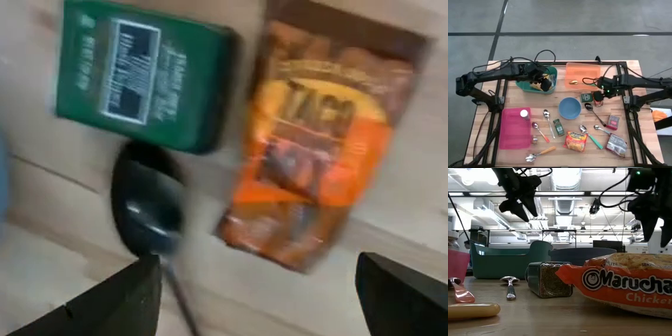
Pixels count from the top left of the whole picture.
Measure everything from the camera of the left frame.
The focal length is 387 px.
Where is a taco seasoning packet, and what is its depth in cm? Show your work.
Pixel: (319, 150)
Edge pixels: (247, 119), (380, 158)
Size in pixels = sqrt((380 - 247)^2 + (158 - 119)^2) = 139 px
Actual size ≈ 6.6 cm
Depth = focal length * actual size / size in pixels = 387 * 6.6 / 139 = 18.4 cm
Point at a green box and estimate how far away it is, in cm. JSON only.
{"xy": [143, 72], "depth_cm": 17.7}
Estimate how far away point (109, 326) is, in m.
0.070
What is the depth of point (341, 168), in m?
0.177
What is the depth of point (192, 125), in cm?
17.9
